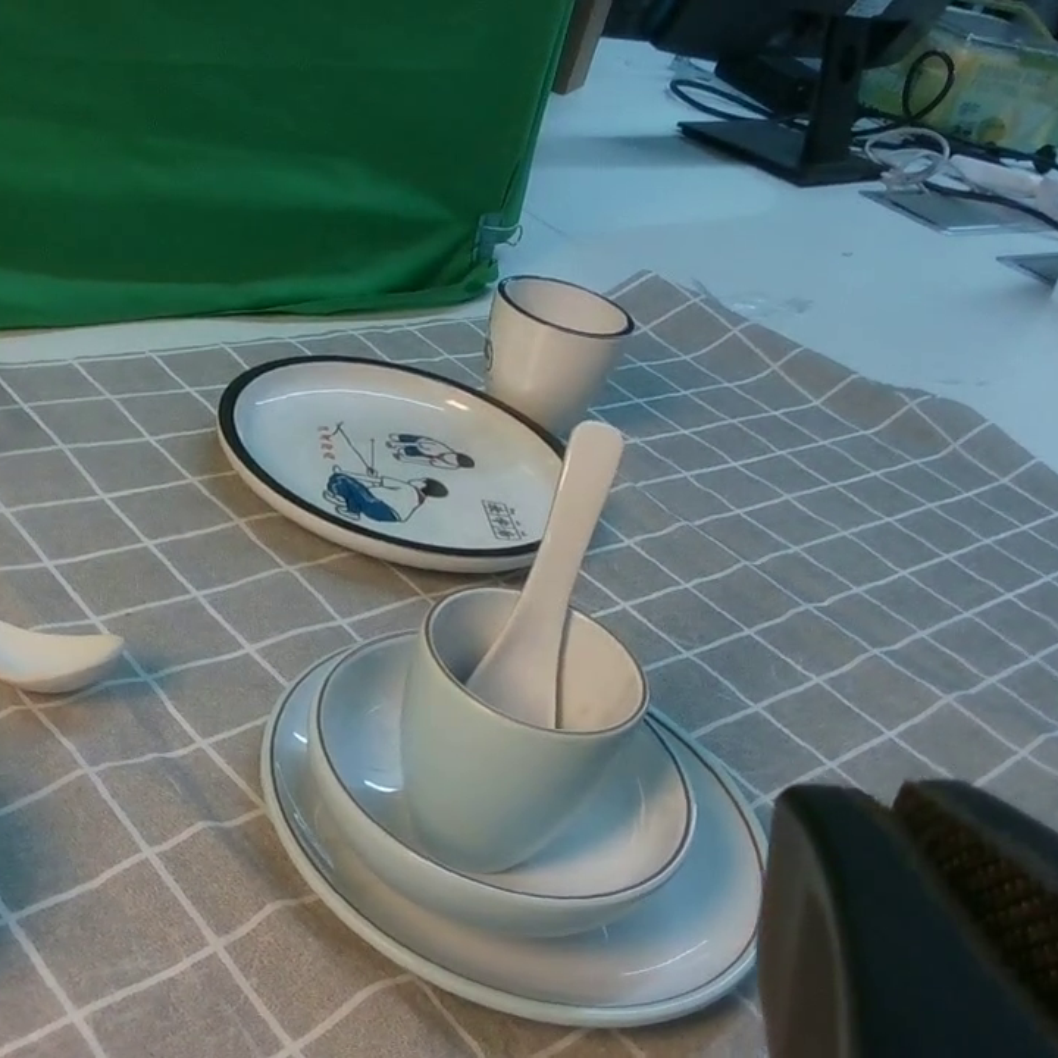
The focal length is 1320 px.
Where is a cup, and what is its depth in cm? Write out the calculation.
Position in the image: (504, 776)
Opposite edges: (402, 702), (604, 771)
Size in the image = sqrt((604 - 402)^2 + (771 - 702)^2) = 213 px
Actual size ≈ 6.4 cm
Depth = focal length * actual size / size in the image = 1320 * 6.4 / 213 = 39.7 cm
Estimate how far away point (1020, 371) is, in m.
1.082
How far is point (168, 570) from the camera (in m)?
0.563
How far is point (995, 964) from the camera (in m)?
0.088
